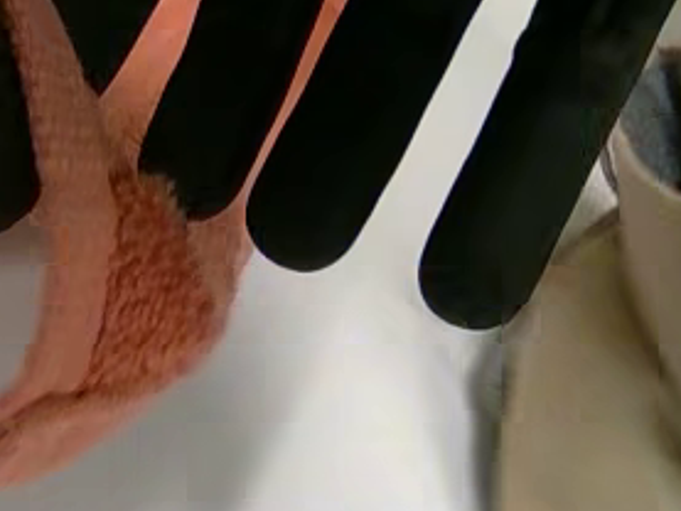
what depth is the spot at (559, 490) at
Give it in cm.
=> It's roughly 24 cm from the lens.
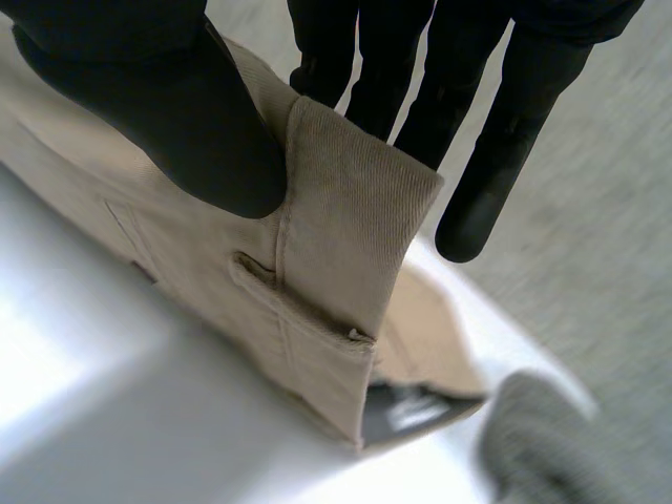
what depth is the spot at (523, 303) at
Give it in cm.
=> It's roughly 67 cm from the lens.
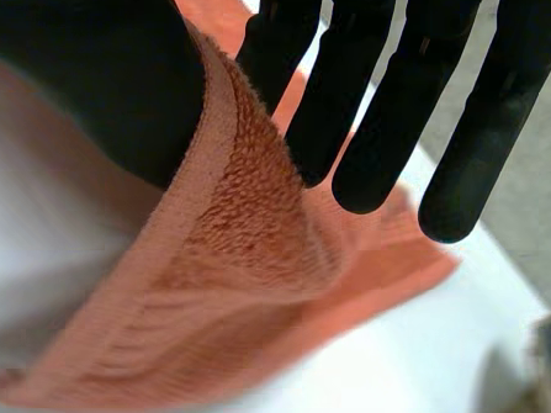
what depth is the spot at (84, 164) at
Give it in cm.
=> It's roughly 23 cm from the lens.
